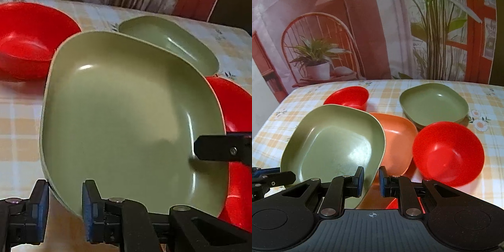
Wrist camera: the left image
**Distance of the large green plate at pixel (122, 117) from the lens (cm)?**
20.9 cm.

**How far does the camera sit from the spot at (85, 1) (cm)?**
53.6 cm.

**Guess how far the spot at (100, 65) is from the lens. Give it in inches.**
8.4 in.

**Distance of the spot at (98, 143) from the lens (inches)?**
7.6 in.

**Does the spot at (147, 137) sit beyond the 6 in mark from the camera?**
Yes.

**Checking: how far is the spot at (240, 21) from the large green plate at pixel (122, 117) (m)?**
0.627 m.

